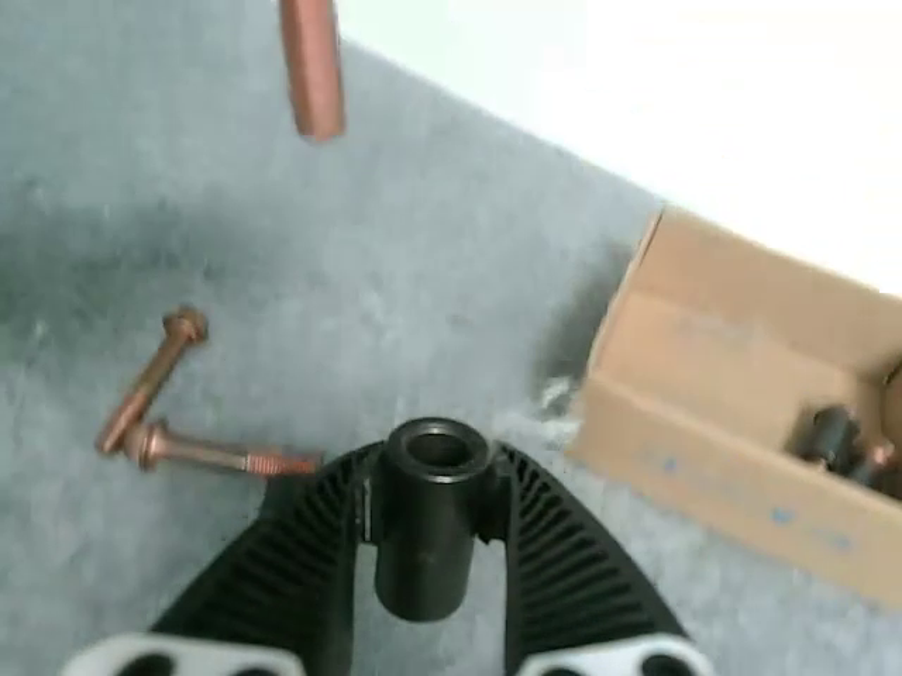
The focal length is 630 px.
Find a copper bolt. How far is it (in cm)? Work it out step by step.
Pixel: (186, 324)
Opposite edges: (96, 441), (198, 311)
Size in the image = √((198 - 96)² + (441 - 311)²) = 165 px
Real size ≈ 7.2 cm
Distance from the camera = focal length × real size / size in the image = 630 × 7.2 / 165 = 27.5 cm
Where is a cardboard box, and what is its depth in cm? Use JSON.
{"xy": [727, 338], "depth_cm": 36.7}
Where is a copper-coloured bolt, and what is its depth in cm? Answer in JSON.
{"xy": [320, 34], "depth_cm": 10.0}
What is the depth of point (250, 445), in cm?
26.1
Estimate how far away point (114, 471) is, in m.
0.24
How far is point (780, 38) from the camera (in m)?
0.41
